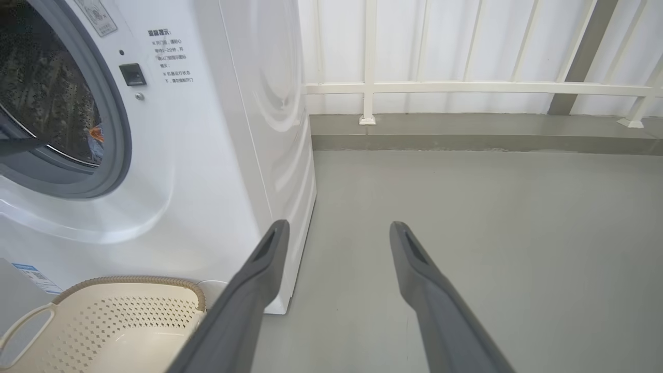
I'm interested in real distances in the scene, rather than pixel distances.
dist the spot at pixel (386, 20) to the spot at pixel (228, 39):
88.9 centimeters.
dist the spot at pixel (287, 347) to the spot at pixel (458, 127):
102.7 centimeters.
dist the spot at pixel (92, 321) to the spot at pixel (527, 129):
145.2 centimeters.
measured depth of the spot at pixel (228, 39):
24.9 centimeters.
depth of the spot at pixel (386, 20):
94.0 centimeters.
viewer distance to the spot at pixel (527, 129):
102.7 centimeters.
